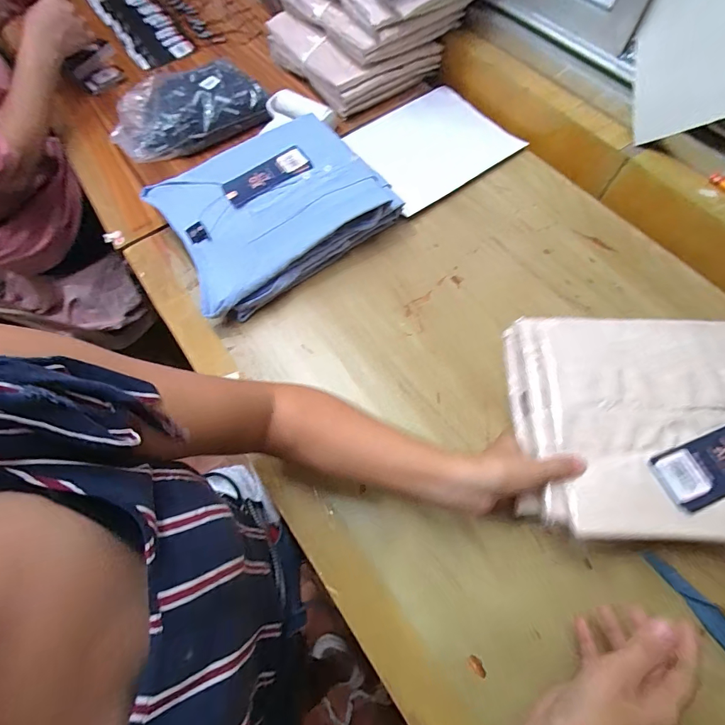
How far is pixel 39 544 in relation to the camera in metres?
0.162

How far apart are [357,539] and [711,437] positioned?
0.342m

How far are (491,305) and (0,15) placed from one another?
1058 millimetres

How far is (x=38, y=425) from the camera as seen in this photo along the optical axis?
16.4 centimetres

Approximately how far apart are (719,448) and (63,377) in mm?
491

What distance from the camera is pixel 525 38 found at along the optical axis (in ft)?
1.927

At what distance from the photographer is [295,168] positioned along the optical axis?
50.9 centimetres

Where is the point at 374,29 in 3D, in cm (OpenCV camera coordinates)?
(1.8, -49.8, 55.4)

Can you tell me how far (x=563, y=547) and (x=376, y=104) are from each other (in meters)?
0.723

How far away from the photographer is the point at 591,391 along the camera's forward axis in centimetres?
37.7

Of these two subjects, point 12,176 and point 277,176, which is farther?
point 12,176

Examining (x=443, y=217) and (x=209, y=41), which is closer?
(x=443, y=217)

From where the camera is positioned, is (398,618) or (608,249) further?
(608,249)

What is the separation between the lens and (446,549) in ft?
1.319

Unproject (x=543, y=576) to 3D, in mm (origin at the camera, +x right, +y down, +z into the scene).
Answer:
(179, 210, 396)

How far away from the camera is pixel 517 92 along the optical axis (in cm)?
58.7

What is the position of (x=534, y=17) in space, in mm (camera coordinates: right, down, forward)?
(262, -527, 567)

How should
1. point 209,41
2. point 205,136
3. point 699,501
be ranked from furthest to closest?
1. point 209,41
2. point 205,136
3. point 699,501

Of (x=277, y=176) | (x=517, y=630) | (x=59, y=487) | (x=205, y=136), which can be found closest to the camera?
(x=59, y=487)

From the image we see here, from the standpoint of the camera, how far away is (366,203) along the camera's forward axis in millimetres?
488

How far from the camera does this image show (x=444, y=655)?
1.219ft

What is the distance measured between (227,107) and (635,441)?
736 millimetres

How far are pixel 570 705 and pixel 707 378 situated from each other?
11.99 inches
